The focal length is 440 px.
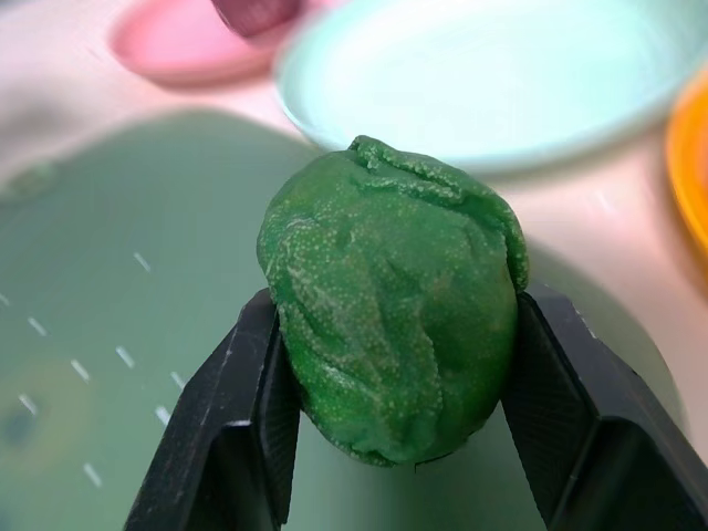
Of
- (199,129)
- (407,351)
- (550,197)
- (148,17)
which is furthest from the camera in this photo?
(148,17)

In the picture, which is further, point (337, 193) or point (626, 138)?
point (626, 138)

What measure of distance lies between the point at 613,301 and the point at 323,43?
0.219 metres

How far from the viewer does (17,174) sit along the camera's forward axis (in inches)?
10.23

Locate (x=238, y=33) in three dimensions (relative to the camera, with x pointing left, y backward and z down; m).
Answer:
(0.073, -0.287, -0.154)

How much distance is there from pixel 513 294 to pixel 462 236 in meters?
0.015

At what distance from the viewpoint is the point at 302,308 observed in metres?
0.067

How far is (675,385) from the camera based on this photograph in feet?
0.355

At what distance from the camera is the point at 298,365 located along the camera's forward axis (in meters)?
0.070

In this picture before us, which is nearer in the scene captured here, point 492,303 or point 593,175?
point 492,303

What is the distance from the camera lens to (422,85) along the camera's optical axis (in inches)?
8.80

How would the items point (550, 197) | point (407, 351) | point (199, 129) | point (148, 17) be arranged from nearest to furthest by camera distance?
point (407, 351) → point (550, 197) → point (199, 129) → point (148, 17)

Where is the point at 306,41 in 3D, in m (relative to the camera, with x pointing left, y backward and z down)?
(0.025, -0.257, -0.133)

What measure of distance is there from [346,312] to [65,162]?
0.868 ft

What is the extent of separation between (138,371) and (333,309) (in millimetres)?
113

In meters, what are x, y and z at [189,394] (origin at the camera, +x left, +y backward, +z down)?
(0.024, -0.065, 0.019)

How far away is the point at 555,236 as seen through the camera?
0.148m

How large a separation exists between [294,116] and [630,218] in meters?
0.152

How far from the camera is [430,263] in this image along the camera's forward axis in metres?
0.067

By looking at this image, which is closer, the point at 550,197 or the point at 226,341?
the point at 226,341

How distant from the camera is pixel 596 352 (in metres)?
0.065

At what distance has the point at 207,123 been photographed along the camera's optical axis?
9.77 inches

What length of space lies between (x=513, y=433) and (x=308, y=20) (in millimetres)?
300
